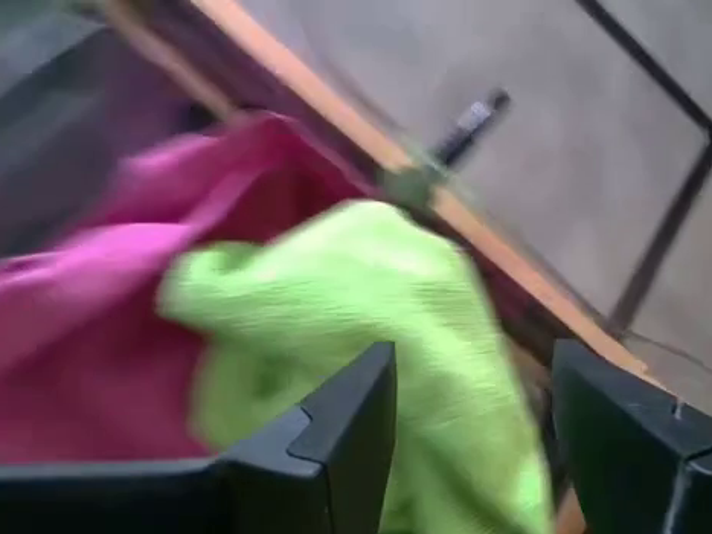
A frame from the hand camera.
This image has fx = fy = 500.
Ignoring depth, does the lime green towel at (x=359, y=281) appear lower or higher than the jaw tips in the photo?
higher
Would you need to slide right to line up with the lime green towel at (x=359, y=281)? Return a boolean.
false
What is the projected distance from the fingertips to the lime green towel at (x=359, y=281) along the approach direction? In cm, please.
6.3 cm
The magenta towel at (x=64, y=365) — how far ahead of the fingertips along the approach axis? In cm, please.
6.1 cm
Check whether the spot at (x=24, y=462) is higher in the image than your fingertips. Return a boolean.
false
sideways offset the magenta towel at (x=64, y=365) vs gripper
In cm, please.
left by 14.4 cm
